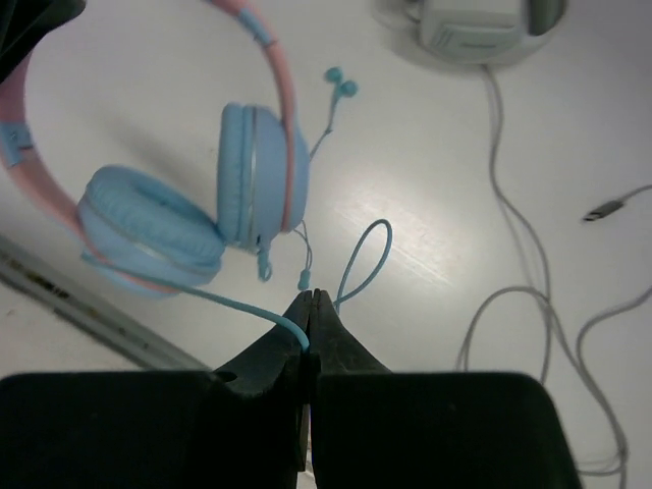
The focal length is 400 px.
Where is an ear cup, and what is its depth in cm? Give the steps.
Pixel: (144, 226)
Edges: (82, 198), (220, 260)
Size in the image = sqrt((220 - 82)**2 + (260 - 198)**2) = 151 px
Actual size ~ 8.4 cm
Distance from the camera = focal length * actual size / size in the image = 400 * 8.4 / 151 = 22.3 cm
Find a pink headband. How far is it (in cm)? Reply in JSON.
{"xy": [31, 175], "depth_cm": 22.9}
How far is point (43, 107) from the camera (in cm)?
41.1
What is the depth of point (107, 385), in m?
0.033
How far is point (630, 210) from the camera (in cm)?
49.0
